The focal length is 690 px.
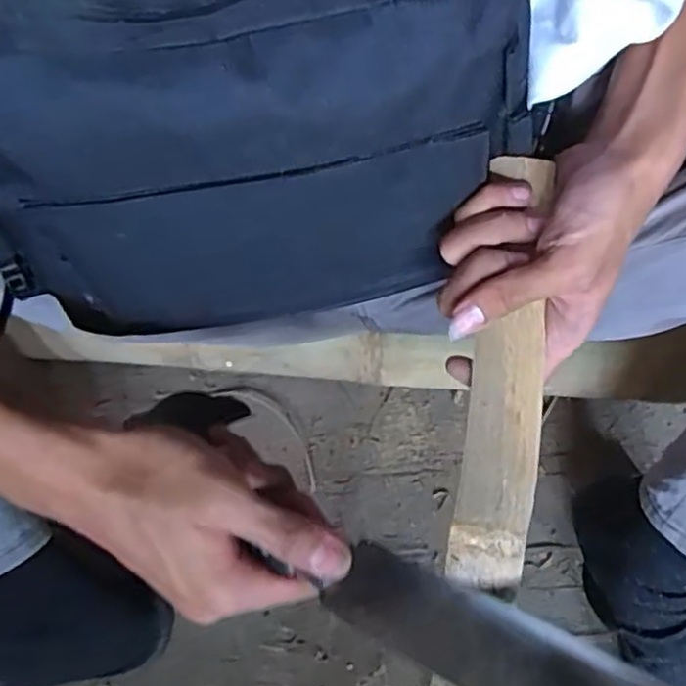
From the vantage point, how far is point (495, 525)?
0.961 feet

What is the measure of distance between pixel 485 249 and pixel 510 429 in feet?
0.271

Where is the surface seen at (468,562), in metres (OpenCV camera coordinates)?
(0.056, 0.096, 0.294)

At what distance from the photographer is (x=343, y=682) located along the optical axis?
527 millimetres

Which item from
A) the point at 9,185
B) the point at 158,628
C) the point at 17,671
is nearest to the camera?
the point at 9,185

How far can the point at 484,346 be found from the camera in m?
0.310

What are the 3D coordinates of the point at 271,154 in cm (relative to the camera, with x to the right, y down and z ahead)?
(-2.4, -7.4, 28.6)

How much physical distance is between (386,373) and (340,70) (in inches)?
12.62

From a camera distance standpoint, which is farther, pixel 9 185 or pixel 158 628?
pixel 158 628

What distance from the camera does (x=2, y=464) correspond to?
0.309 m

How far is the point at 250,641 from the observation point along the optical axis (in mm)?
553

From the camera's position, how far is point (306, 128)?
280 mm

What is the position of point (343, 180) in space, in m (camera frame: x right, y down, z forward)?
(0.004, -0.067, 0.296)

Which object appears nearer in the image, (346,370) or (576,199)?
(576,199)

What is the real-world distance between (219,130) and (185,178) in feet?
0.082

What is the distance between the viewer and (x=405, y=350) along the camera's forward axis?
1.780ft

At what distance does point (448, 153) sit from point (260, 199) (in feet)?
0.266

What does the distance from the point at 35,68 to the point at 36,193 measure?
0.159 feet

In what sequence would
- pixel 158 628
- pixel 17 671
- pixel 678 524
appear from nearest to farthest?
pixel 678 524 → pixel 17 671 → pixel 158 628

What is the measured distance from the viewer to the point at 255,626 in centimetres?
55.8

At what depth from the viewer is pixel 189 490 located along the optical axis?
0.962 ft

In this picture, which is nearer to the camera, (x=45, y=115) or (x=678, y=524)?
(x=45, y=115)

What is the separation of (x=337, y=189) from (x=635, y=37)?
148 millimetres
